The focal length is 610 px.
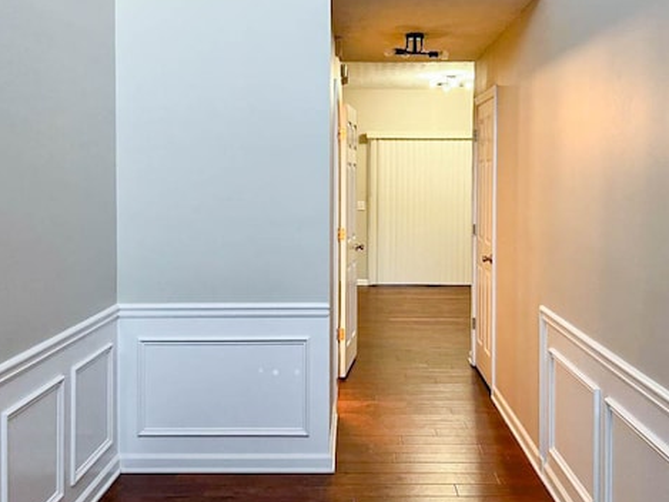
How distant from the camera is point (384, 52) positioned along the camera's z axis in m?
4.22

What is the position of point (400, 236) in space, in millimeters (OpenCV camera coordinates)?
(904, -209, 8335)

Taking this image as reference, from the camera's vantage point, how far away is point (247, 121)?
113 inches

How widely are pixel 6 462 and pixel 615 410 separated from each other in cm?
202

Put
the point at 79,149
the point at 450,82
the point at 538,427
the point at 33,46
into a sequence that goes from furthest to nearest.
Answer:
the point at 450,82 → the point at 538,427 → the point at 79,149 → the point at 33,46

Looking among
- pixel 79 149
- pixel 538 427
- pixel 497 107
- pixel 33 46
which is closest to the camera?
pixel 33 46

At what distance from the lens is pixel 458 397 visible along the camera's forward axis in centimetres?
405

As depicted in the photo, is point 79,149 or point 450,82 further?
point 450,82

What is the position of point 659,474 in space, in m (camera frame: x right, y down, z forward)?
(0.95, 0.65, 1.77)

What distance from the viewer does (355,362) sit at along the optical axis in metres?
4.84

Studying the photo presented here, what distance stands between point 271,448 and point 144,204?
1325 mm

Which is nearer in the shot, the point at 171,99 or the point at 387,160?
the point at 171,99

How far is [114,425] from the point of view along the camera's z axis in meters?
2.99

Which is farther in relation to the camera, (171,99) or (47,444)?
(171,99)

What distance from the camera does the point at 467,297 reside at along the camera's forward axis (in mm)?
7519

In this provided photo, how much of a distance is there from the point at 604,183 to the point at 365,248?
625 cm

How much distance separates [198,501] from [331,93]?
2.08 metres

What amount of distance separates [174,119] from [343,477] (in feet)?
6.17

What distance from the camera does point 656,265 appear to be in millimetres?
1764

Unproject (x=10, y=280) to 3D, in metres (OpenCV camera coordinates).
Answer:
(-1.04, 0.09, 2.02)

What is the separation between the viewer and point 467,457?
3.16m

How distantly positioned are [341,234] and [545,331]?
1.68m

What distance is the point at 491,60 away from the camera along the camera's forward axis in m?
4.07
